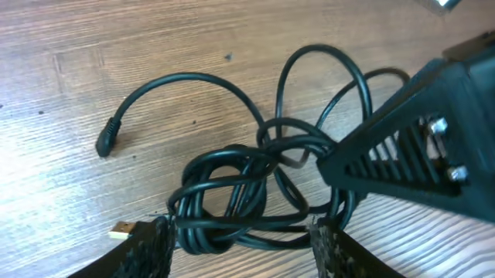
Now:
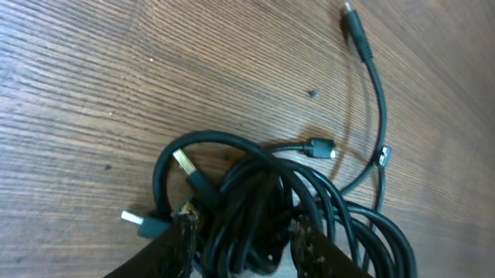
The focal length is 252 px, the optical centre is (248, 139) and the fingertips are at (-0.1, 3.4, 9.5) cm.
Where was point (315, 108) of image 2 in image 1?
[237, 64]
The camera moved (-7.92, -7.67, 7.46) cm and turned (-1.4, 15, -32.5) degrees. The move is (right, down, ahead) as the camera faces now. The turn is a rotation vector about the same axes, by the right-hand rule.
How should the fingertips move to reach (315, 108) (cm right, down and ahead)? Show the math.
In image 1: (237, 64)
Lens distortion: small
With the camera's turn undone = (237, 64) rotated by (1.4, -15, 32.5) degrees = (218, 43)
Disparity in x = 218 - 315 = -97 px
Pixels from centre = 218 - 248 = -30 px
Depth = (focal length * move right - pixels from centre * move ahead) / disparity = (252 * (-7.92) - (-30) * 7.46) / (-97) = (-1995.84 - (-223.8)) / (-97) = -1772.04 / (-97) = 18.3 cm
Right of the camera = (x - centre x) * depth / focal length = (315 - 248) * 18.3 / 252 = 4.9 cm
Down from the camera = (y - centre y) * depth / focal length = (108 - 139) * 18.3 / 252 = -2.3 cm
Offset = (right, down, depth) - fingertips = (4.9, -2.3, 18.3) - (-0.1, 3.4, 9.5) = (5.0, -5.7, 8.8) cm
Is that point where the fingertips would close? no
